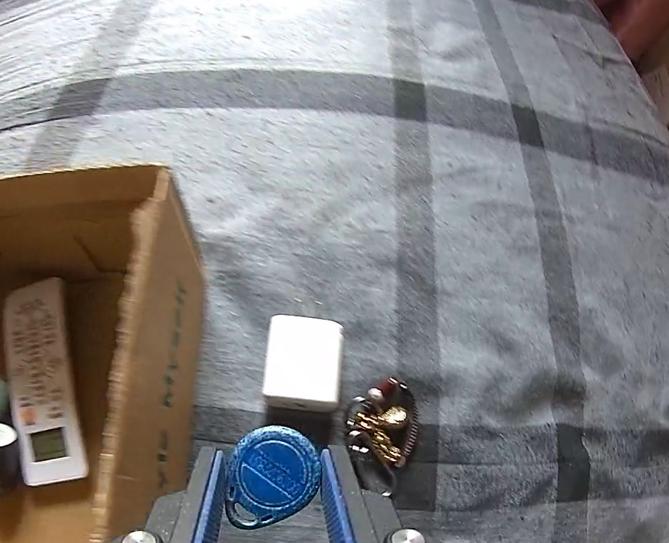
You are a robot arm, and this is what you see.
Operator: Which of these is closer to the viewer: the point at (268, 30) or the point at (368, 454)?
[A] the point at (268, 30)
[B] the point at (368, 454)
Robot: B
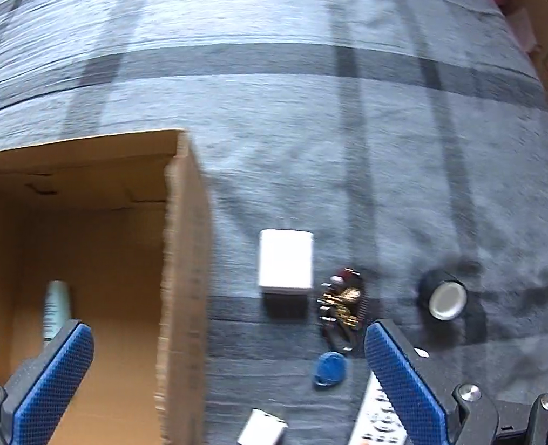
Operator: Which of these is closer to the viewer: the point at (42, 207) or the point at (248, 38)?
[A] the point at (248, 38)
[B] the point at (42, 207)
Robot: B
